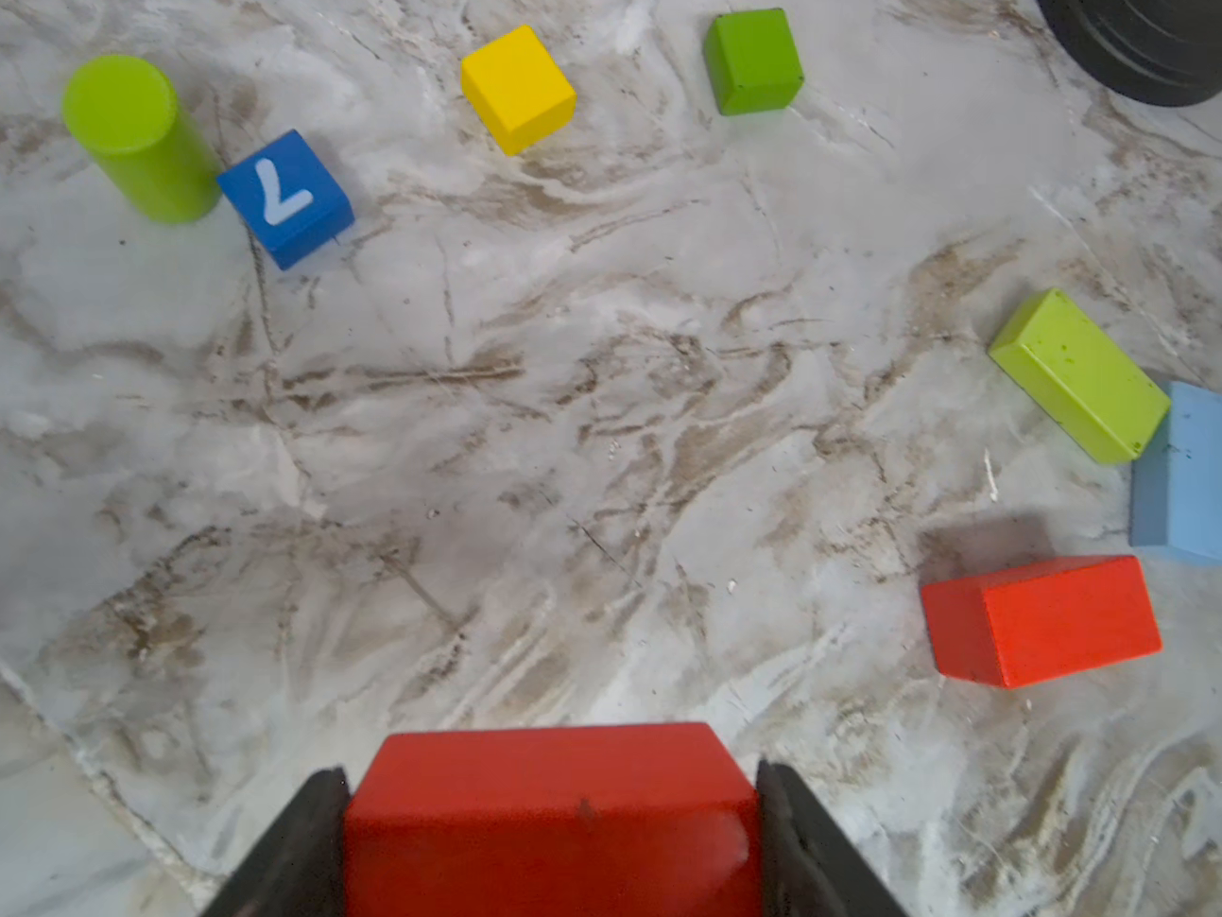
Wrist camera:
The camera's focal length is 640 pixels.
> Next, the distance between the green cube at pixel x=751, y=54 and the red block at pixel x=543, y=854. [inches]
10.1 inches
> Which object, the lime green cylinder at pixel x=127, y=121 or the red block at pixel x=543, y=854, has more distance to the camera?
the lime green cylinder
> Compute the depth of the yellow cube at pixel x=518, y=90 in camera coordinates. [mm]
223 millimeters
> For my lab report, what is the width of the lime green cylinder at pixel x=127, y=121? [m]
0.028 meters
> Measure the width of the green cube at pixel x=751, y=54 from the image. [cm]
3.3 centimeters
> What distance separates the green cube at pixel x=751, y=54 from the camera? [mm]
239 millimeters
